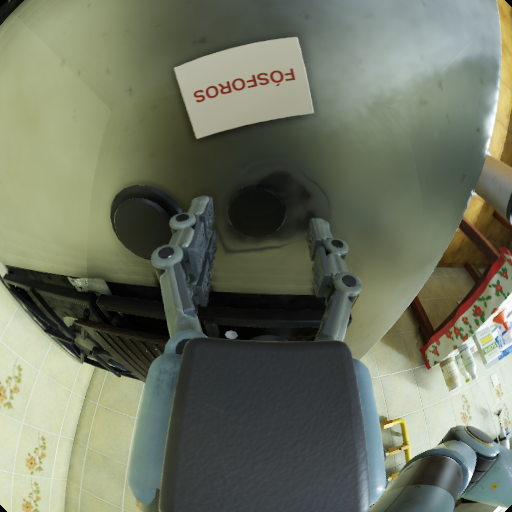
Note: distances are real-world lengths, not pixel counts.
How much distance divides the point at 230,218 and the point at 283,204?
4.3 centimetres

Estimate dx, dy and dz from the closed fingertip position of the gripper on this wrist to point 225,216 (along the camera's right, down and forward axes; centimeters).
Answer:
(-2.9, -1.6, 2.8)

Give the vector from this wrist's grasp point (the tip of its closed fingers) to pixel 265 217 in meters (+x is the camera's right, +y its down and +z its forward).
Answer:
(0.004, -0.014, 0.021)

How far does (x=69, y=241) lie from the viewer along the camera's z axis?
0.192 meters

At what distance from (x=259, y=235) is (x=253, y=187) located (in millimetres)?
43

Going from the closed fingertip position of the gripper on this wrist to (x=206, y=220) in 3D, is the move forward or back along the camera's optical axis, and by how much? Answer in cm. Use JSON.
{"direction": "back", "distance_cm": 2.4}

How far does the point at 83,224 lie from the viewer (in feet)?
0.581

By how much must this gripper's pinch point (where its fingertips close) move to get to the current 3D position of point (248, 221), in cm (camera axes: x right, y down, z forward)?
(-1.0, -1.1, 2.4)

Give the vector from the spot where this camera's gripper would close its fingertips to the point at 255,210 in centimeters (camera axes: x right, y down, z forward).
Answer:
(-0.4, -1.8, 1.7)

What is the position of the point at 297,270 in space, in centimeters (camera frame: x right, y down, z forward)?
(4.1, 1.4, 21.0)

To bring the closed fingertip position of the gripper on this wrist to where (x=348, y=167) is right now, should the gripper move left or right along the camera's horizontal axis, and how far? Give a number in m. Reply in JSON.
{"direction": "right", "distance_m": 0.065}

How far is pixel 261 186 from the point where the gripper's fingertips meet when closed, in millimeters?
35

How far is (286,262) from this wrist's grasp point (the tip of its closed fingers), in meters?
0.068

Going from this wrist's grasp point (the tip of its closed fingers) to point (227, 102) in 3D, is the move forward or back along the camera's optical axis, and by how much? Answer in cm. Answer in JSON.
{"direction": "back", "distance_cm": 4.8}

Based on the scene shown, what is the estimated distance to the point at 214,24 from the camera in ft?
0.251

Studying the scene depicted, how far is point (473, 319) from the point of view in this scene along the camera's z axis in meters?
0.534

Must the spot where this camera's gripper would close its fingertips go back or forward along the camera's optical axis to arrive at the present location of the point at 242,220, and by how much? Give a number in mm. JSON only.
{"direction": "forward", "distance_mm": 24}

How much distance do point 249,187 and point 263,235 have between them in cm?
4.3

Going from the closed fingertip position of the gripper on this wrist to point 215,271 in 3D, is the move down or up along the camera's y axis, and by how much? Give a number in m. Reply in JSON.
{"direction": "down", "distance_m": 0.032}

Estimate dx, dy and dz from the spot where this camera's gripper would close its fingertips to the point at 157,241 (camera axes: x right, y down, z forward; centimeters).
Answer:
(-9.1, 0.4, 3.2)
